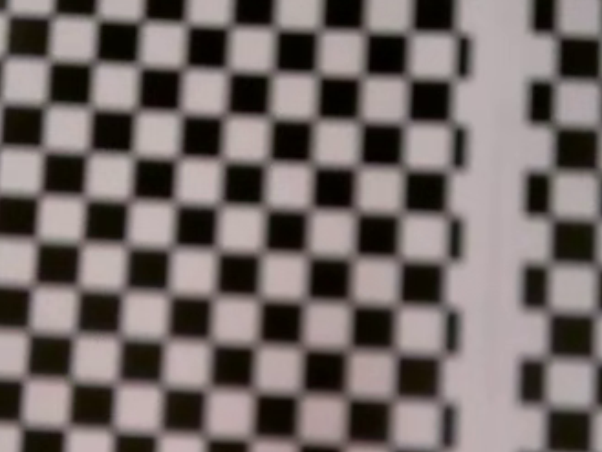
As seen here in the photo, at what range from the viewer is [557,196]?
3.64 inches

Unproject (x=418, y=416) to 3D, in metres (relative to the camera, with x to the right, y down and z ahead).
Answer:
(0.016, 0.026, 0.086)

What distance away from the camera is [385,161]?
9.3 cm

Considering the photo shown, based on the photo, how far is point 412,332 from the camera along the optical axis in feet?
0.29

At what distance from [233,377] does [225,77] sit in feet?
0.14

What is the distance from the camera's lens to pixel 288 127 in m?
0.09

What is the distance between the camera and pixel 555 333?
0.09 m

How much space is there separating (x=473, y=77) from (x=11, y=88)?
66 millimetres

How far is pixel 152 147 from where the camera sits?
9.3 cm

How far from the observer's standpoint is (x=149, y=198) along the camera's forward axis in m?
0.09

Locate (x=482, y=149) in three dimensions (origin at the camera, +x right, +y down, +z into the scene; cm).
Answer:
(2.6, -1.1, 9.4)

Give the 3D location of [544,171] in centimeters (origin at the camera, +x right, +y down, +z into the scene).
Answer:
(3.4, -0.8, 9.3)

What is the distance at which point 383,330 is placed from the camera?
0.09m

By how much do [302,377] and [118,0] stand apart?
6.1 cm

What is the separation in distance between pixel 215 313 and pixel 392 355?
0.084 feet

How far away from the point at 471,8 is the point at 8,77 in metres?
0.07

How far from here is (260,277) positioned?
0.295ft
